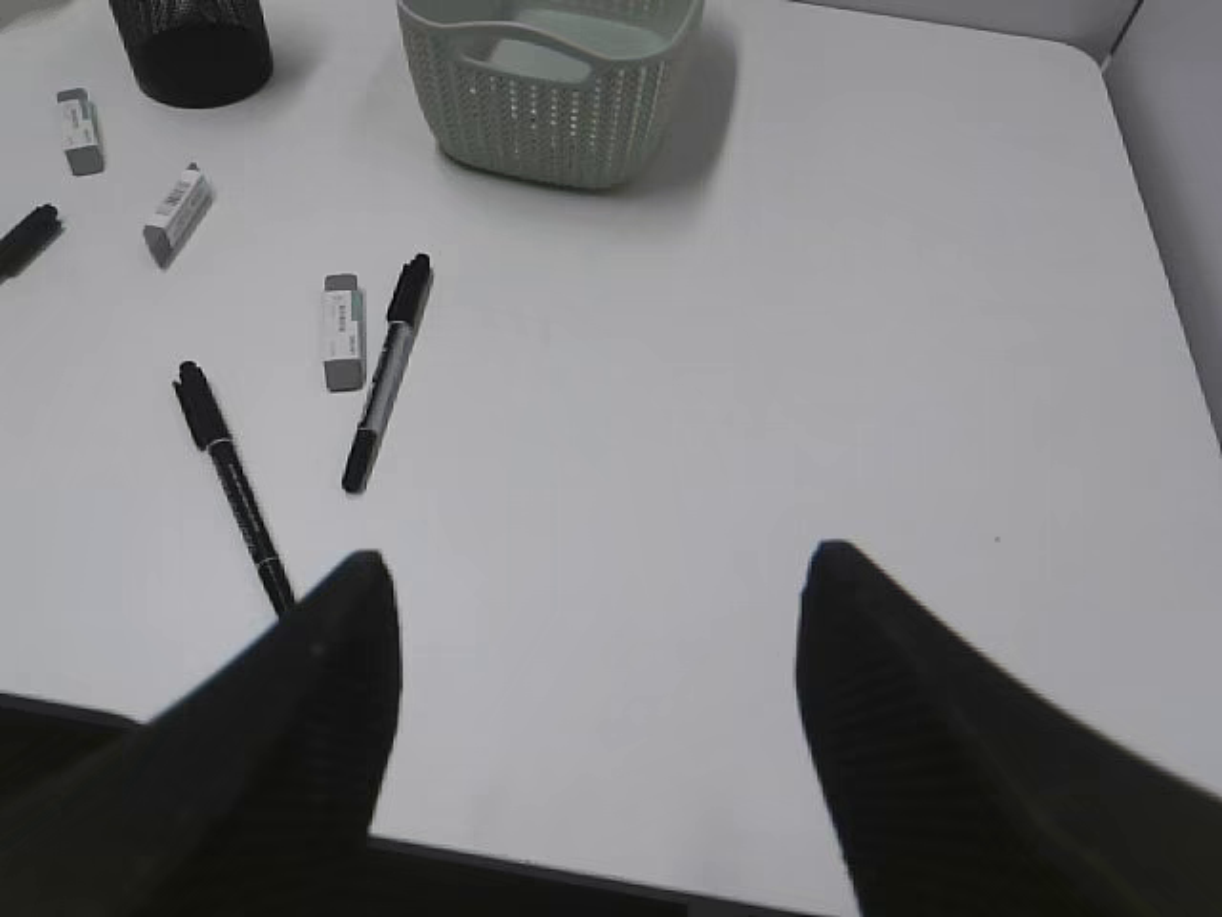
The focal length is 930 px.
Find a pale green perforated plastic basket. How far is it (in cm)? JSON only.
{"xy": [541, 90], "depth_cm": 45.7}
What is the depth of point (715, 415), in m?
0.427
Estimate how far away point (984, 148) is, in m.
0.570
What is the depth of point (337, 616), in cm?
9.8
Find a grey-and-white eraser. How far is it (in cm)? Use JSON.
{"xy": [340, 295], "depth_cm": 44.1}
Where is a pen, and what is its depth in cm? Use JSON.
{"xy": [417, 276], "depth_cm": 45.6}
